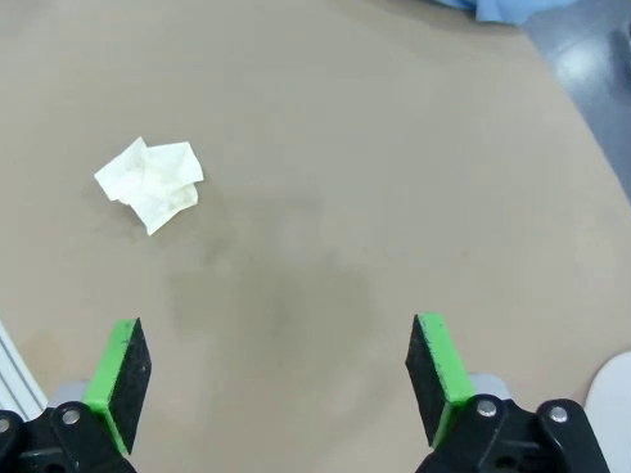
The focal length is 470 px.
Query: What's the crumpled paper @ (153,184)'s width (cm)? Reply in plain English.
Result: roughly 7.1 cm
